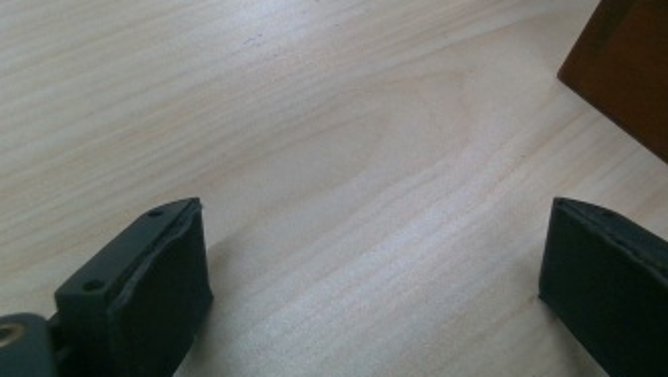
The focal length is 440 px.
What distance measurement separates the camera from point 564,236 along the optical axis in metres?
0.083

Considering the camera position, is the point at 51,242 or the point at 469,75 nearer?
the point at 51,242

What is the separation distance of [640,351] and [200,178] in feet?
0.333

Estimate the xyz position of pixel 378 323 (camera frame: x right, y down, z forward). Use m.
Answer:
(0.010, 0.031, 0.099)

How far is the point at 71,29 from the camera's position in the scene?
0.146m

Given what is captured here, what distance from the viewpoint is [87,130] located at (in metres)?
0.126

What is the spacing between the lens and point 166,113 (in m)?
0.129

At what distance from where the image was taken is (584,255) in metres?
0.078

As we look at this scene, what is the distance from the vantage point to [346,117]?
0.421ft

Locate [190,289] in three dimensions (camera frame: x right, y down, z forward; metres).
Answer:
(-0.027, 0.019, 0.083)

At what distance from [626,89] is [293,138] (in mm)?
92

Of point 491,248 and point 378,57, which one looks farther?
point 378,57

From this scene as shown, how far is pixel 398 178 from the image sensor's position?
11.8 cm

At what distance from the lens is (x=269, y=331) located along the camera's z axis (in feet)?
0.321

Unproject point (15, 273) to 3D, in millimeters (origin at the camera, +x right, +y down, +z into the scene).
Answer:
(-78, 21, 105)

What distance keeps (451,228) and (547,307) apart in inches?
1.12

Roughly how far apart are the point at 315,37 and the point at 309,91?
0.024 metres

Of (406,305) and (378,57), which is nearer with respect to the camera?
(406,305)

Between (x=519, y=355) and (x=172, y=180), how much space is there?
96 mm

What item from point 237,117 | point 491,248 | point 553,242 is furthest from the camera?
point 237,117

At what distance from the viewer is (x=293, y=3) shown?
0.501ft

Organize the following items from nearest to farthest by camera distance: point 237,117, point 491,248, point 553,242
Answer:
point 553,242 < point 491,248 < point 237,117

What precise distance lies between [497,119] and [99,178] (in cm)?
11.3
